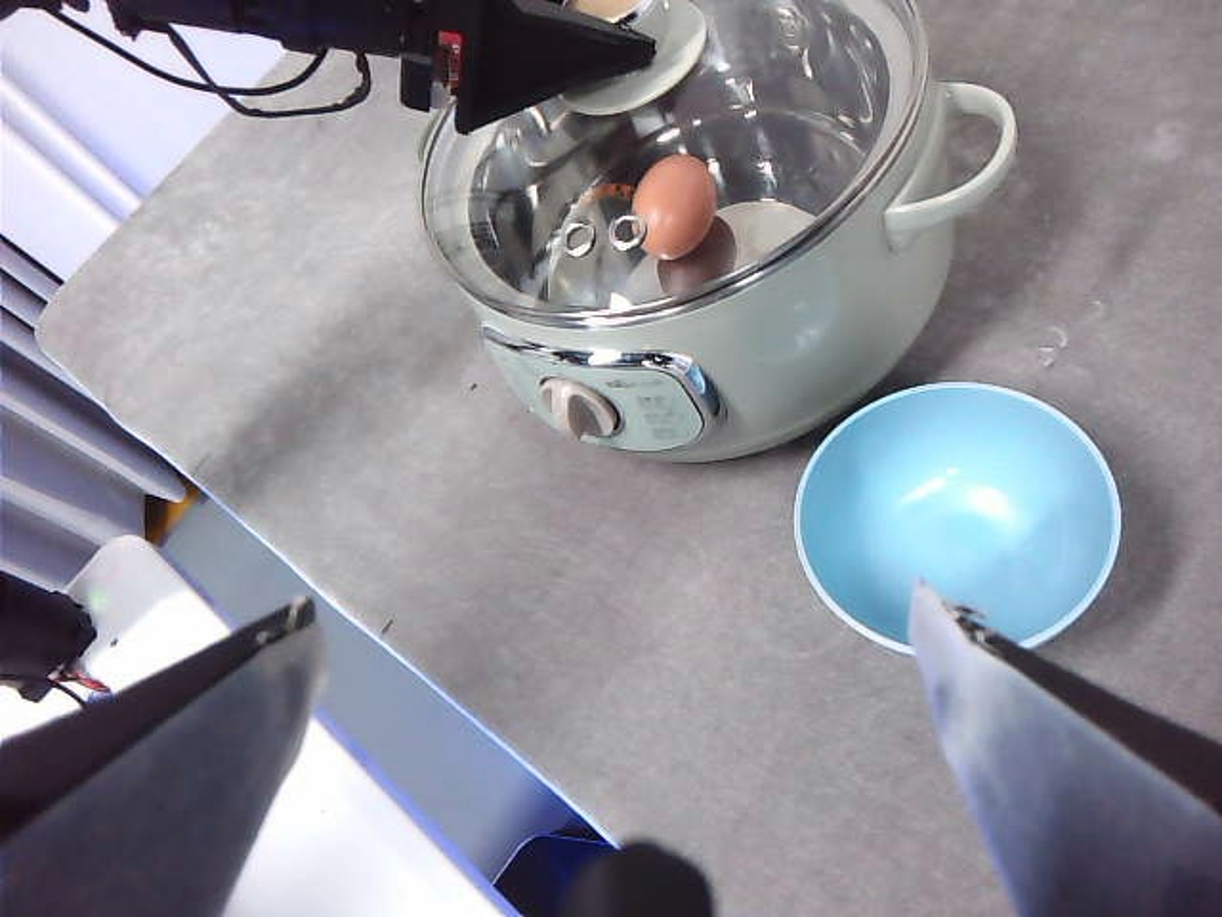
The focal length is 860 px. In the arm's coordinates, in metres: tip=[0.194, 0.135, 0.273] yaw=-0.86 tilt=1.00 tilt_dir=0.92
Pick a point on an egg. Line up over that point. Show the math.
Egg: at (676, 191)
Where the gripper would land: (824, 879)
Error right in the image ≈ -0.025 m
Error up in the image ≈ 0.300 m
Image right, in the arm's axes = (cos(yaw), sin(yaw)) = (cos(-0.86), sin(-0.86)) = (0.652, -0.758)
Image up, in the arm's axes = (-sin(yaw), cos(yaw)) = (0.758, 0.652)
Move = error right × image right + error up × image up = -0.025 × (0.652, -0.758) + 0.300 × (0.758, 0.652) = (0.211, 0.215) m
New position = tip + move = (0.194, 0.135) + (0.211, 0.215) = (0.405, 0.350) m
Distance to move = √(0.211² + 0.215²) = 0.301 m
Lined up to begin with (within 0.02 m)? 0.301 ≥ 0.02, so no
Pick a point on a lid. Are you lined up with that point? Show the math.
Lid: at (795, 100)
Where the gripper would land: (824, 879)
Error right in the image ≈ 0.039 m (measured in the arm's xy plane; from this camera angle, the point appears left of the landing spot)
Error up in the image ≈ 0.350 m
Image right, in the arm's axes = (cos(yaw), sin(yaw)) = (cos(-0.86), sin(-0.86)) = (0.652, -0.758)
Image up, in the arm's axes = (-sin(yaw), cos(yaw)) = (0.758, 0.652)
Move = error right × image right + error up × image up = 0.039 × (0.652, -0.758) + 0.350 × (0.758, 0.652) = (0.291, 0.199) m
New position = tip + move = (0.194, 0.135) + (0.291, 0.199) = (0.485, 0.334) m
Distance to move = √(0.291² + 0.199²) = 0.353 m
Lined up (within 0.02 m)? 0.353 ≥ 0.02, so no
